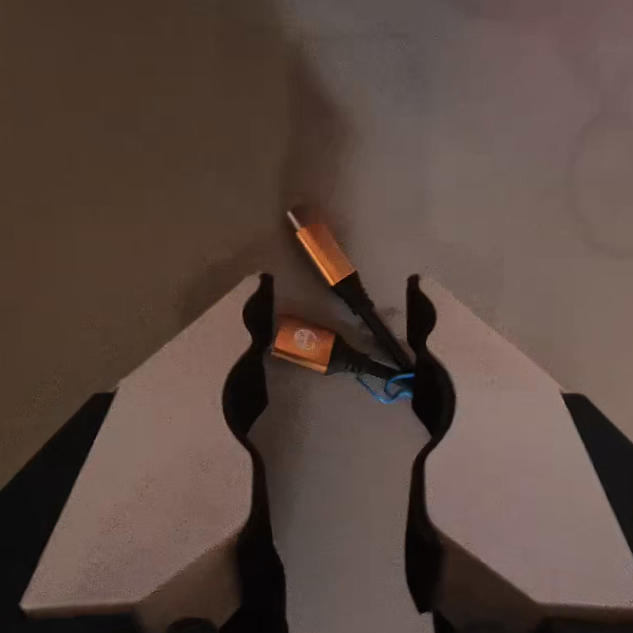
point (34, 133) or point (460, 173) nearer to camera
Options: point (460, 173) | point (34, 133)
point (34, 133)
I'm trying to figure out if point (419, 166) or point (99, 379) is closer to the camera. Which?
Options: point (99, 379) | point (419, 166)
point (99, 379)
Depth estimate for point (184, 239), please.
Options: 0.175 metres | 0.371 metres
0.175 metres
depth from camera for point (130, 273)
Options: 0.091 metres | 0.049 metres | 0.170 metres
0.170 metres
